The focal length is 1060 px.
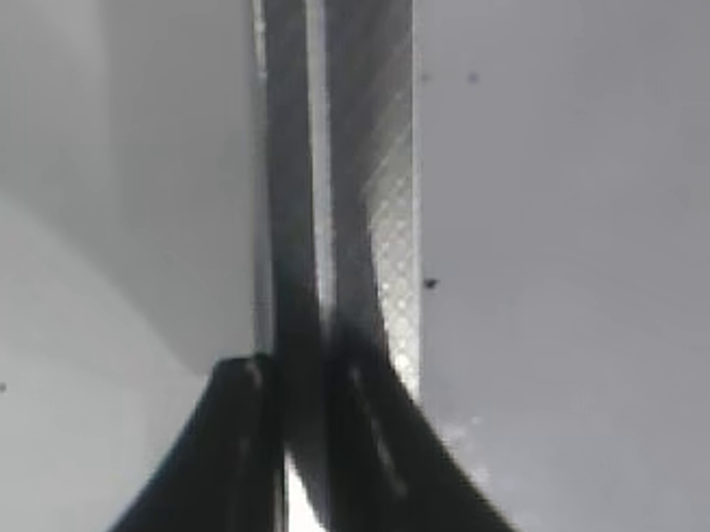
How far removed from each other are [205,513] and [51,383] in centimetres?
4.4

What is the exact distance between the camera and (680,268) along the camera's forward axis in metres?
0.12

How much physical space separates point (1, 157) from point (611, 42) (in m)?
0.06

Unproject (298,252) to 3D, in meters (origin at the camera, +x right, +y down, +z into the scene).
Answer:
(-0.006, -0.001, 0.112)

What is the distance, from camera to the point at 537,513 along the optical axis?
0.13 metres

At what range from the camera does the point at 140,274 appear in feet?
0.39

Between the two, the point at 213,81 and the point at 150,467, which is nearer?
the point at 213,81

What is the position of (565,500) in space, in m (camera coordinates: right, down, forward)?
(0.025, 0.027, 0.132)

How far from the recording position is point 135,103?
10.5cm

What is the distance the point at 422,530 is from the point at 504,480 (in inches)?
1.85

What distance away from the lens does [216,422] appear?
10.1 cm

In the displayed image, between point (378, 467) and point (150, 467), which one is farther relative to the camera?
point (150, 467)

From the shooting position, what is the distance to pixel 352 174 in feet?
0.35

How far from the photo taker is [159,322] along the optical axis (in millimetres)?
121

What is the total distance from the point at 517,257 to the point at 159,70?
0.139ft

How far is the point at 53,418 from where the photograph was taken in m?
0.12

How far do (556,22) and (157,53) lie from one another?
0.129ft

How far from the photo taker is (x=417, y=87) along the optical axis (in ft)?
0.34

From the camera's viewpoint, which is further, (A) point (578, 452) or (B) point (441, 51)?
(A) point (578, 452)

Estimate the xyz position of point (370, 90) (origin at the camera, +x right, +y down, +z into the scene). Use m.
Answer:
(0.002, -0.017, 0.104)
